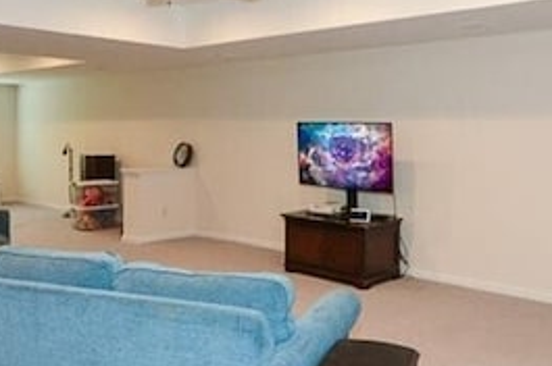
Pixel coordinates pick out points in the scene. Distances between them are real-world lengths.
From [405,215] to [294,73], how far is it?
2.00 meters

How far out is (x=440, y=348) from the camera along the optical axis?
13.2 feet

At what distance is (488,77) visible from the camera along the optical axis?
532cm

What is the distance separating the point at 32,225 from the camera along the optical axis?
9115mm

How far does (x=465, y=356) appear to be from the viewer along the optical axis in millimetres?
3882

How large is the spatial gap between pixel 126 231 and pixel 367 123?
3.69 m

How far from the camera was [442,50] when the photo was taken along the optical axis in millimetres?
5593

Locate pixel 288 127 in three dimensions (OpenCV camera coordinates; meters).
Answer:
(0.14, -0.61, 6.94)

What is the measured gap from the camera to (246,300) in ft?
7.48

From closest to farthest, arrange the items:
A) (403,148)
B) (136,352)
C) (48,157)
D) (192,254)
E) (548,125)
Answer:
(136,352)
(548,125)
(403,148)
(192,254)
(48,157)

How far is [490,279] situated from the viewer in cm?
541

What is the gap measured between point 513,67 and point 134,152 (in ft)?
18.4

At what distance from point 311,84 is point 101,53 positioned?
2.20 m

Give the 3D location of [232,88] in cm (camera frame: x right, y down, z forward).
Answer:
(-52, -113, 751)

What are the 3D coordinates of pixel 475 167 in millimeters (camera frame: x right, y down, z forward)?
(1726, -140, 5449)

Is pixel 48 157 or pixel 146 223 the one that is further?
pixel 48 157

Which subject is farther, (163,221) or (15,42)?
(163,221)

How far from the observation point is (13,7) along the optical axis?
494 cm

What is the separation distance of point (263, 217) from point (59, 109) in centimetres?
501

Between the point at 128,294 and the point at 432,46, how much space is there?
414 centimetres

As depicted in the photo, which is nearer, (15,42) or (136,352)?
(136,352)

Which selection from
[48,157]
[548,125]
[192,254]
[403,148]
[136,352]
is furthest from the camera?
[48,157]

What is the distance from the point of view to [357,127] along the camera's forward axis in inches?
226
